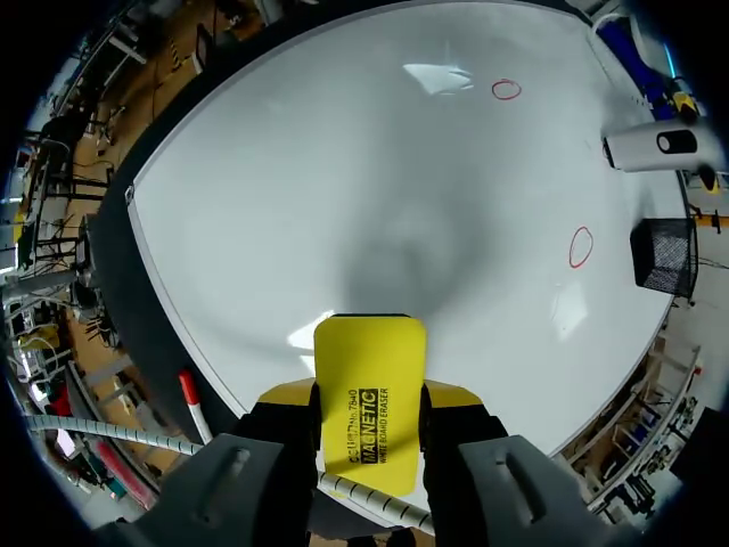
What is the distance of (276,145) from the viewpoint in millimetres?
152

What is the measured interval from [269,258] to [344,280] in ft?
0.19

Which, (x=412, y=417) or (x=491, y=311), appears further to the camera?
(x=491, y=311)

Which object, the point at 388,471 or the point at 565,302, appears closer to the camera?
the point at 388,471

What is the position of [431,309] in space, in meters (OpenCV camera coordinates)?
(0.043, 0.022, 0.166)

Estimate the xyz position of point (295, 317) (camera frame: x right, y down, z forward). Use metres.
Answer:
(-0.055, 0.028, 0.168)

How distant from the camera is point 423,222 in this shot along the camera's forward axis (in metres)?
0.16

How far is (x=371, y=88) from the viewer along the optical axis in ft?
0.47

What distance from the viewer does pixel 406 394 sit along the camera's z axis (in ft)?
0.30

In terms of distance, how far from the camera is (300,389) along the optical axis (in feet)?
0.29

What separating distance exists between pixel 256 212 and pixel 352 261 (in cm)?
8.1

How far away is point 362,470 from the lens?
0.286 ft

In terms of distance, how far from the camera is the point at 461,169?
15.2 centimetres

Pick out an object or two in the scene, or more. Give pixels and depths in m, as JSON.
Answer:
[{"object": "yellow eraser", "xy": [367, 382], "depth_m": 0.093}]

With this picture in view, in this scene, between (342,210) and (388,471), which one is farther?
(342,210)

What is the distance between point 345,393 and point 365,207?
4.57 inches

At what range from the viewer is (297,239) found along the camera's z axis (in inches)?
6.33

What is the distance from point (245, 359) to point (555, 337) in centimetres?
27.5
